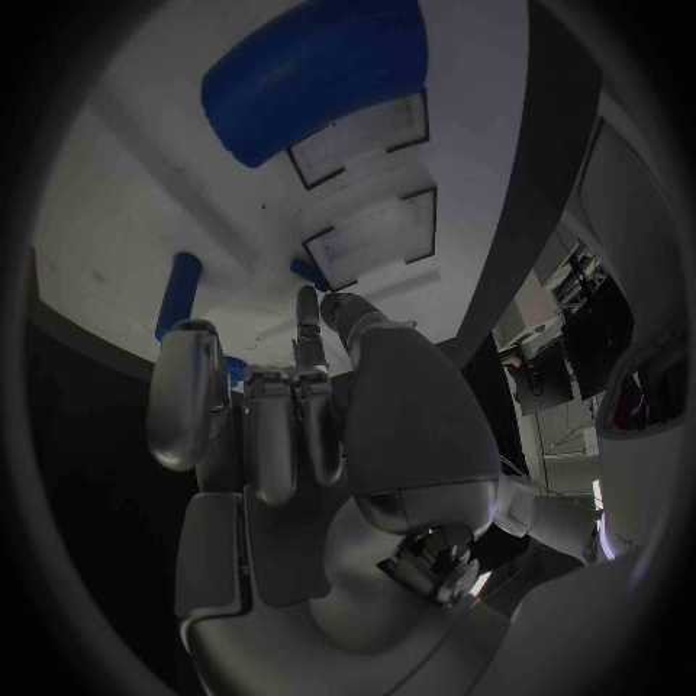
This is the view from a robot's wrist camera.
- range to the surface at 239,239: 9.9 cm
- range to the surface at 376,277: 14.9 cm
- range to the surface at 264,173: 7.4 cm
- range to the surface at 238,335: 17.8 cm
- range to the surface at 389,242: 11.0 cm
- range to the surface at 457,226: 11.4 cm
